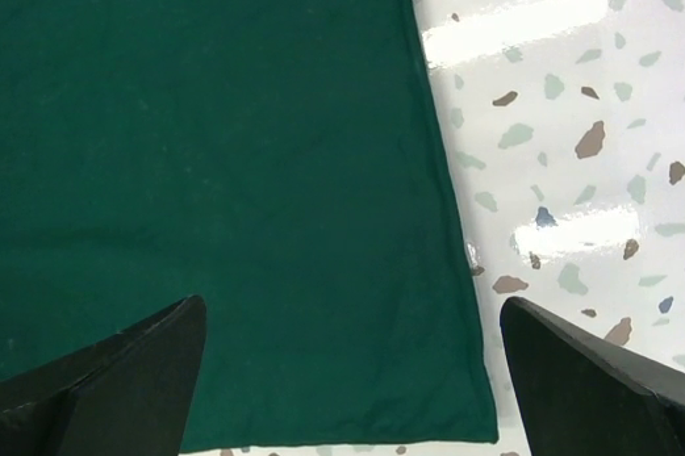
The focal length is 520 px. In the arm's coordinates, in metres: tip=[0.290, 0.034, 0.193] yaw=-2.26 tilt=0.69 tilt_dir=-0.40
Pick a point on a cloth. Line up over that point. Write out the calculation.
Cloth: at (176, 111)
Spot straight below the gripper: (423, 215)
Offset right in the picture ≈ -0.163 m
Offset up in the picture ≈ 0.064 m
Picture right, in the arm's axes = (cos(yaw), sin(yaw)) = (cos(-2.26), sin(-2.26)) = (-0.636, -0.772)
Picture up, in the arm's axes = (-sin(yaw), cos(yaw)) = (0.772, -0.636)
Move = offset right · picture right + offset up · picture up = -0.163 · (-0.636, -0.772) + 0.064 · (0.772, -0.636) = (0.153, 0.085) m
Goal = tip + move = (0.290, 0.034) + (0.153, 0.085) = (0.443, 0.119) m
Length of the move = √(0.153² + 0.085²) = 0.175 m
Already lined up (within 0.02 m)? 0.175 ≥ 0.02, so no
